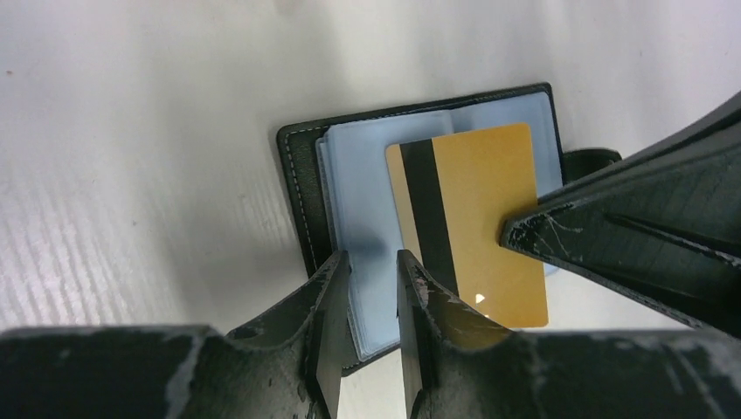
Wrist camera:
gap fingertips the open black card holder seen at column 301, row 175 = 42 mm
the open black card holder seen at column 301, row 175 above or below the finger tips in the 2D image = above
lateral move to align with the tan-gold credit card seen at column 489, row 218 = right by 47 mm
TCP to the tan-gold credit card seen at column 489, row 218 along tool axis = 12 mm
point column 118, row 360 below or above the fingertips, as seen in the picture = below
